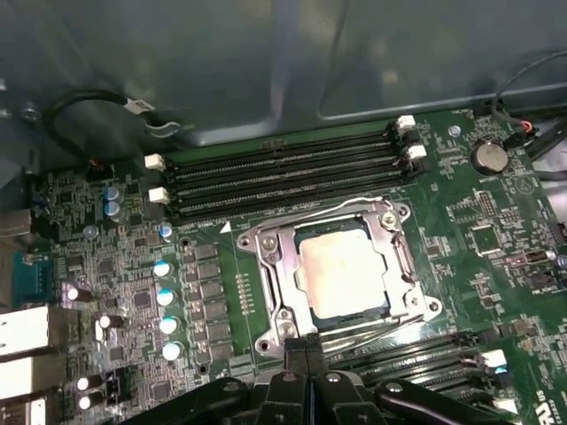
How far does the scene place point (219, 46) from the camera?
14.8cm

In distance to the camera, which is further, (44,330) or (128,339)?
(128,339)

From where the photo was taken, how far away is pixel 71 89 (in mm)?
150

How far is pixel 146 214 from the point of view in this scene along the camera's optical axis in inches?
7.74

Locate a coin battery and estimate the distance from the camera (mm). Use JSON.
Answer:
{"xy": [487, 157], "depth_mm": 217}

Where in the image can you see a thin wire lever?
(310, 215)

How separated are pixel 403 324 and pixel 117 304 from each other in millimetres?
150

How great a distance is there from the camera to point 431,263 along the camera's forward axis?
199 millimetres

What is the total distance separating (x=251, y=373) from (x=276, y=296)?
0.040 m

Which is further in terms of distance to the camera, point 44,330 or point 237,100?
point 237,100

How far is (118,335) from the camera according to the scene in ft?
0.579

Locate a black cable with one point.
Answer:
(84, 95)

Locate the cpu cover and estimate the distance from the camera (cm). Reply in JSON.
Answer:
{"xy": [276, 266], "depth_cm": 18.8}

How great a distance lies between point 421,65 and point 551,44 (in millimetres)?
76

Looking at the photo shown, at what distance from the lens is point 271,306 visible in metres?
0.184

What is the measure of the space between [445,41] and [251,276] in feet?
0.507

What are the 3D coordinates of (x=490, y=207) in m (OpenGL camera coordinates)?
(0.127, 0.005, -0.213)

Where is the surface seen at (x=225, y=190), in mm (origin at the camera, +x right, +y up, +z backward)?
(-32, 14, -201)

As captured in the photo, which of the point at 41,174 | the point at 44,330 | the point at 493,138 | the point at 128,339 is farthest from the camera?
the point at 493,138

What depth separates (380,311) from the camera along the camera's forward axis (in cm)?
18.5

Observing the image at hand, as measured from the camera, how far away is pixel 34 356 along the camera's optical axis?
0.149 m
